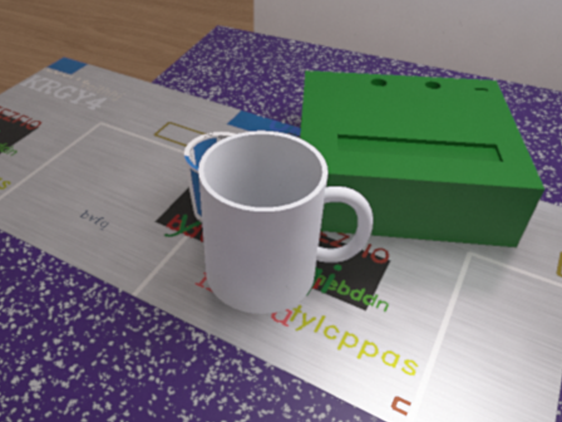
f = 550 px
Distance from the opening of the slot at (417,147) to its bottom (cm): 0.5 cm
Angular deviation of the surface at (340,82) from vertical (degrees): 90 degrees
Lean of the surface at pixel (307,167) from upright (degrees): 0 degrees
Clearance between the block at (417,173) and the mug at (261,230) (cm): 1.2 cm
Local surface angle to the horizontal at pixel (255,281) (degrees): 90 degrees
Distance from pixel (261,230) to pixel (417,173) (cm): 15.4 cm
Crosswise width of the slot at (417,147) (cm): 2.4 cm
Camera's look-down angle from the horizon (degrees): 43 degrees
